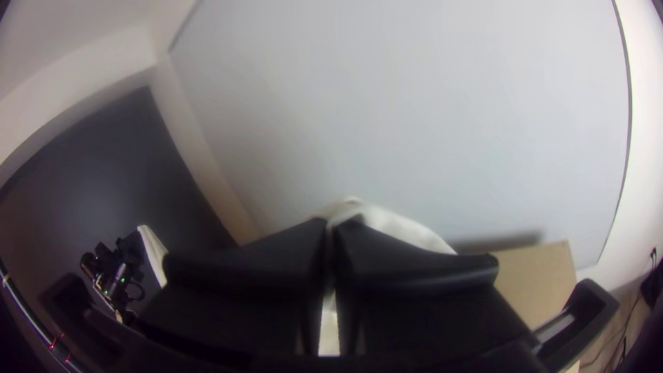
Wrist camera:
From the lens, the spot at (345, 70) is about 0.656 m away.
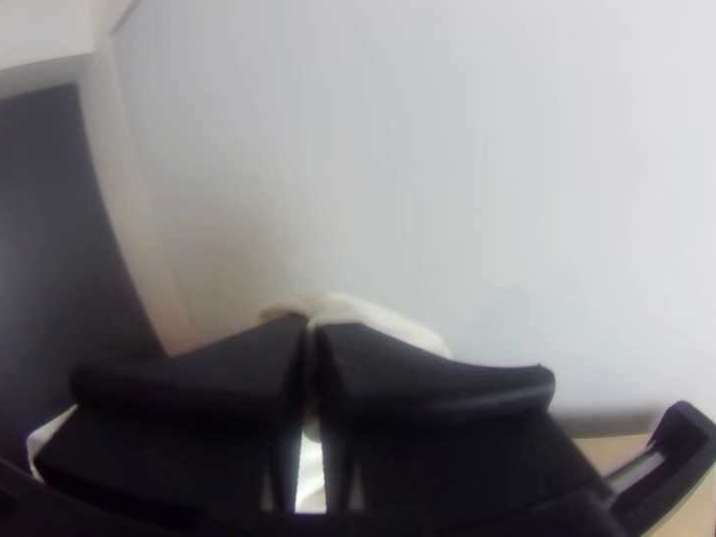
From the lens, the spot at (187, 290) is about 1.125 m away.
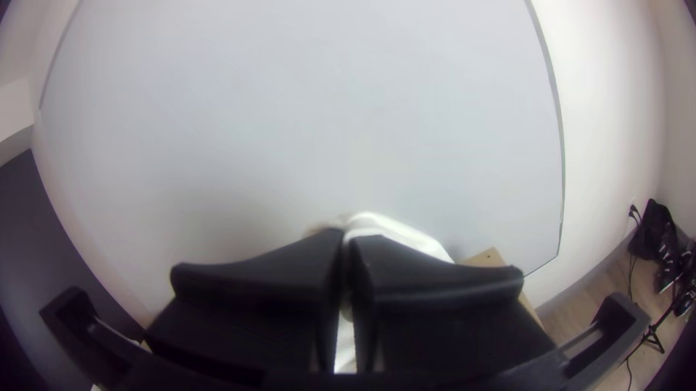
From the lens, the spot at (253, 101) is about 0.452 m away.
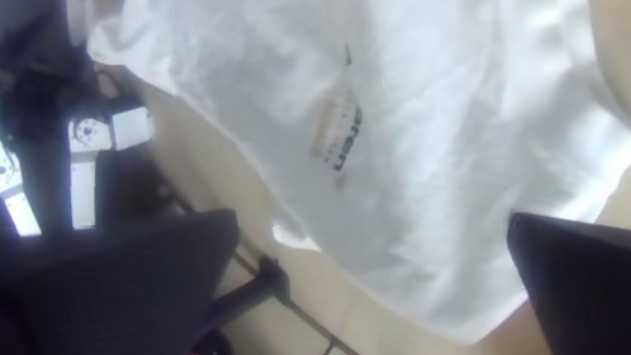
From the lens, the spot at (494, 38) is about 0.190 m away.
